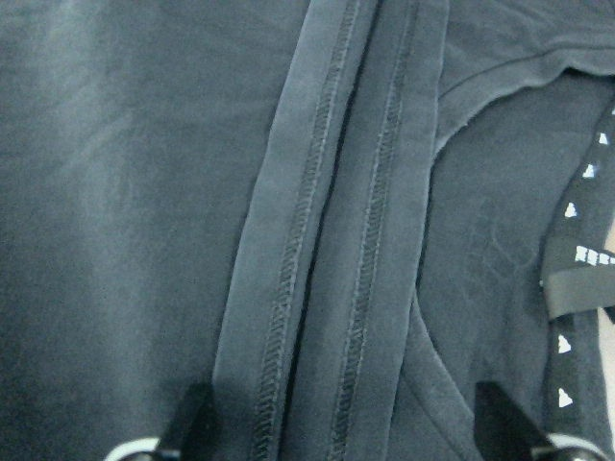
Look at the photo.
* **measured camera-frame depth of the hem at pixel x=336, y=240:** 16.7 cm
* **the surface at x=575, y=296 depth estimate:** 17.2 cm
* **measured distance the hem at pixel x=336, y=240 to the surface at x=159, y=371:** 7.6 cm
